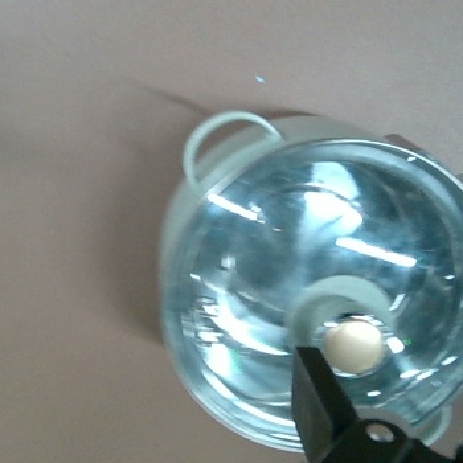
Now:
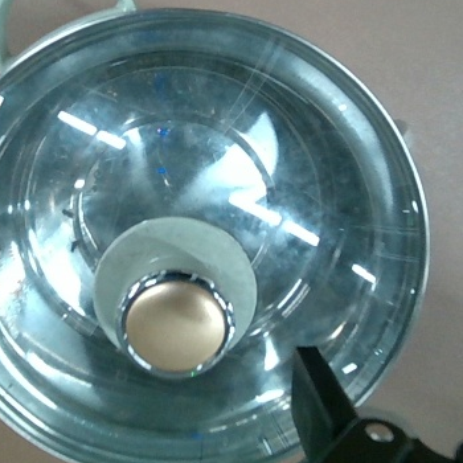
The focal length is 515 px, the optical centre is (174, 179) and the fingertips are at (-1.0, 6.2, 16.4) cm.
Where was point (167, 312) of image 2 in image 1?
[349, 339]
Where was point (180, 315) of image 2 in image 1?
[357, 339]
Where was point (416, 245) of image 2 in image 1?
out of view
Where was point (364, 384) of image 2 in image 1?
out of view
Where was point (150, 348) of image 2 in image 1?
[342, 362]
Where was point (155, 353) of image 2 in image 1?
[346, 365]
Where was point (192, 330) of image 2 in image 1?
[366, 347]
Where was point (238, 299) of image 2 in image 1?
[385, 322]
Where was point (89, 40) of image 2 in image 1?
[255, 165]
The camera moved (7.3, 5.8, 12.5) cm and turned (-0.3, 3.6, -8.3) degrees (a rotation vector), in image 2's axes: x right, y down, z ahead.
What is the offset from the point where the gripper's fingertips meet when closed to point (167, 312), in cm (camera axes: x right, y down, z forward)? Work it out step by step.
Same point in image 1: (349, 339)
Lens distortion: small
Corrected for the turn = (349, 339) rotated by (0.3, -3.6, 8.3) degrees = (289, 354)
Disparity in x = 289 - 167 = 122 px
Pixels from centre = 289 - 174 = 115 px
Depth = (focal length · move right - pixels from centre · move ahead) / disparity = (515 · 7.3 - 115 · 12.5) / 122 = (3759.5 - 1437.5) / 122 = 2322 / 122 = 19.0 cm
Right of the camera = (x - centre x) · depth / focal length = (167 - 174) · 19.0 / 515 = -0.3 cm
Down from the camera = (y - centre y) · depth / focal length = (312 - 179) · 19.0 / 515 = 4.9 cm
Offset = (right, down, depth) - fingertips = (-0.3, 4.9, 19.0) - (-1.0, 6.2, 16.4) = (0.7, -1.3, 2.6) cm
Between the fingers? no
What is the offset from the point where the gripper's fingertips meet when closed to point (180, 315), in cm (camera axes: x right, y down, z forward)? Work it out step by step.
Same point in image 1: (357, 339)
Lens distortion: small
Corrected for the turn = (357, 339) rotated by (0.3, -3.6, 8.3) degrees = (297, 355)
Disparity in x = 297 - 180 = 117 px
Pixels from centre = 297 - 174 = 123 px
Depth = (focal length · move right - pixels from centre · move ahead) / disparity = (515 · 7.3 - 123 · 12.5) / 117 = (3759.5 - 1537.5) / 117 = 2222 / 117 = 19.0 cm
Right of the camera = (x - centre x) · depth / focal length = (180 - 174) · 19.0 / 515 = 0.2 cm
Down from the camera = (y - centre y) · depth / focal length = (315 - 179) · 19.0 / 515 = 5.0 cm
Offset = (right, down, depth) - fingertips = (0.2, 5.0, 19.0) - (-1.0, 6.2, 16.4) = (1.2, -1.2, 2.6) cm
Between the fingers? no
